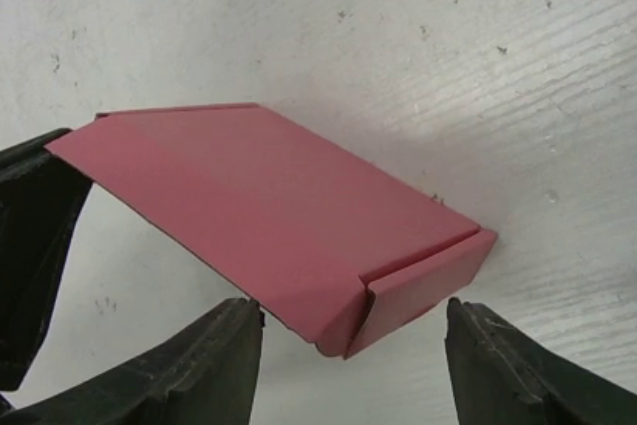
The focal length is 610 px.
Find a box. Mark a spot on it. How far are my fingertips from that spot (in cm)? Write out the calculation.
Where the fingertips would meet: at (343, 288), depth ≈ 14.9 cm
Box: at (274, 214), depth ≈ 17.8 cm
Forward = object depth − fingertip depth = 17.8 − 14.9 = 2.9 cm
Right of the fingertips ≈ -2.1 cm
Down from the fingertips ≈ -1.8 cm
Distance = √(forward² + right² + down²) = √(2.9² + (-2.1)² + (-1.8)²) = 4.0 cm
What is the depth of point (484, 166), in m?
0.221
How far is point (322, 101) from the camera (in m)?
0.258
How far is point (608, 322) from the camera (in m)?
0.204
